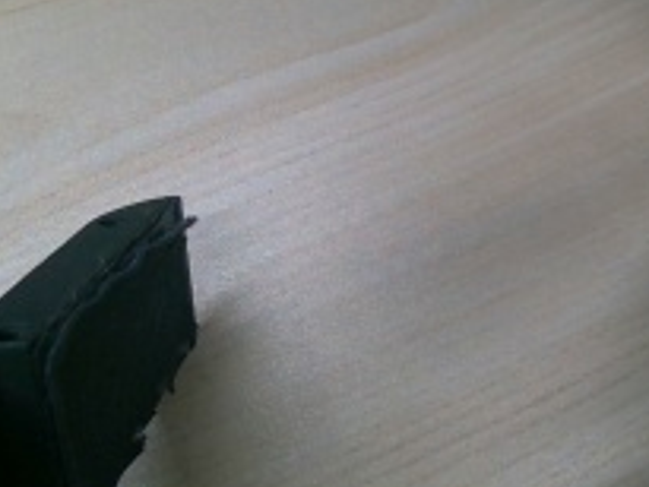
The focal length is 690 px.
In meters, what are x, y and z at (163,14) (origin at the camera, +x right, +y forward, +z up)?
(-0.032, 0.140, 0.046)

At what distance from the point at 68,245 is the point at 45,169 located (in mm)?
50

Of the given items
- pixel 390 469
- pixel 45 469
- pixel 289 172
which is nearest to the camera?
pixel 45 469

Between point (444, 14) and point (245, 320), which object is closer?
point (245, 320)

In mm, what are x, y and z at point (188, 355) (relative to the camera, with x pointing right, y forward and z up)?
(-20, 108, -17)

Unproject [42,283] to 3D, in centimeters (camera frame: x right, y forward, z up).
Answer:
(-2.9, 7.5, -0.4)

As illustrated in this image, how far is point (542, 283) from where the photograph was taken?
0.108 metres

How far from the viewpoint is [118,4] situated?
5.59 inches

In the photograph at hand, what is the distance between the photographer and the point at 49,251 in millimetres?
120

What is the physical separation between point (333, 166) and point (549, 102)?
0.041 meters

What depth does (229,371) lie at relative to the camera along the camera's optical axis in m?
0.108

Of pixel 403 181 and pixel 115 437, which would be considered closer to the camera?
pixel 115 437

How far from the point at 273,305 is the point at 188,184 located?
0.028m

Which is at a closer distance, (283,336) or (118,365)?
(118,365)

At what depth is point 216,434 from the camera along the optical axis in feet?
0.343

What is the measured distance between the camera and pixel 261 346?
109 mm

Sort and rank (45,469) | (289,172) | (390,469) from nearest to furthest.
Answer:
1. (45,469)
2. (390,469)
3. (289,172)

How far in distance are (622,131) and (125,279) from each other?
8.8cm

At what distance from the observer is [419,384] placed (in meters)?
0.104

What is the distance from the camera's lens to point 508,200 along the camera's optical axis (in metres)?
0.115

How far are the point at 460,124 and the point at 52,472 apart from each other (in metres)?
0.085

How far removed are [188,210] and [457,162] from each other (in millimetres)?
47

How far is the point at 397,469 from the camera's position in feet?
0.325
